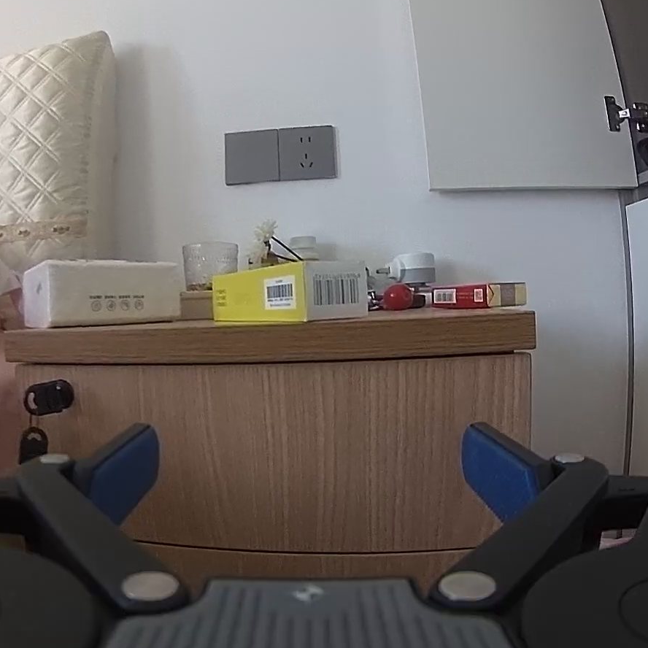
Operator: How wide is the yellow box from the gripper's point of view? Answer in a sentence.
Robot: A gripper closing on the yellow box needs an opening of about 4.2 cm.
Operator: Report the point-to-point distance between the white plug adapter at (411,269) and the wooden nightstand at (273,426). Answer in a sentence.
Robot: The straight-line distance between the white plug adapter and the wooden nightstand is 43.3 cm.
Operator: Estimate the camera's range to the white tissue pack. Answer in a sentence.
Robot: The white tissue pack has a depth from the camera of 46.0 cm.
